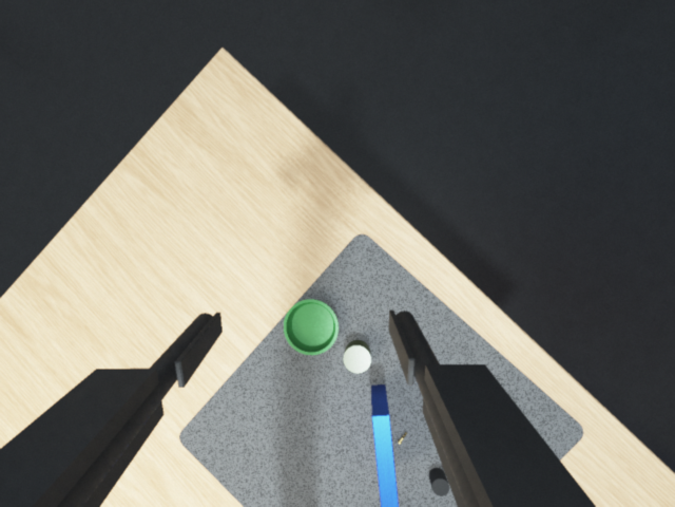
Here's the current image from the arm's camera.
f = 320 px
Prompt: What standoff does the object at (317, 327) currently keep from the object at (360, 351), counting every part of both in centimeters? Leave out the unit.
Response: 1.8

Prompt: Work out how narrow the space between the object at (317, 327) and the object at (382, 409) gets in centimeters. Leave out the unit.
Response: 7.9

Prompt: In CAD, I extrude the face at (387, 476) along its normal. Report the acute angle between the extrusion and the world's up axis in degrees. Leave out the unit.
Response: 0

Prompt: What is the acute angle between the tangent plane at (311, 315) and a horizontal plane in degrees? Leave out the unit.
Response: 0

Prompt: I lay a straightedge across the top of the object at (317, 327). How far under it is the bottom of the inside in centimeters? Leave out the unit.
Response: 1.5

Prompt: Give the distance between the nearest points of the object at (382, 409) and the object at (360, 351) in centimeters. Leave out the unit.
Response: 3.0

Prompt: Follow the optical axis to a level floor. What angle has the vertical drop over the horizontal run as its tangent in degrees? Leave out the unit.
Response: 85

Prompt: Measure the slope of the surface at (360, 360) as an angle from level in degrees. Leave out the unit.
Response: 0

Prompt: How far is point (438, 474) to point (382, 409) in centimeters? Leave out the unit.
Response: 14.6

